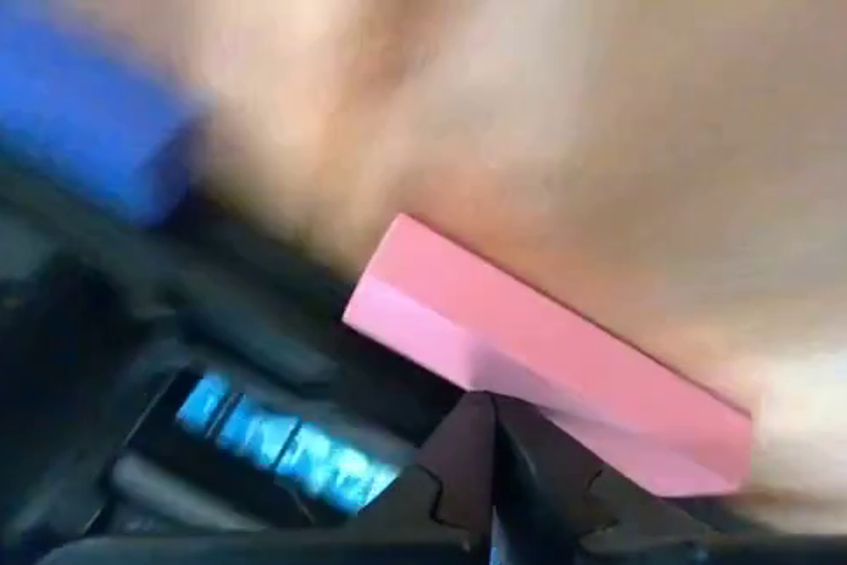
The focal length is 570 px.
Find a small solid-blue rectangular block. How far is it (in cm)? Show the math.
Position in the image: (69, 107)
Endpoints: (3, 150), (70, 33)
Size in the image = sqrt((70 - 3)^2 + (150 - 33)^2) = 135 px
True size ≈ 2.4 cm
Depth = focal length * true size / size in the image = 570 * 2.4 / 135 = 10.1 cm
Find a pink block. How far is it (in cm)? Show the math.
Position in the image: (439, 306)
Endpoints: (368, 264), (741, 478)
Size in the image = sqrt((741 - 368)^2 + (478 - 264)^2) = 430 px
True size ≈ 7.4 cm
Depth = focal length * true size / size in the image = 570 * 7.4 / 430 = 9.8 cm
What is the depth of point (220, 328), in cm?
11.4
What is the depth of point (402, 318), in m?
0.101
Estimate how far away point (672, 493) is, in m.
0.112
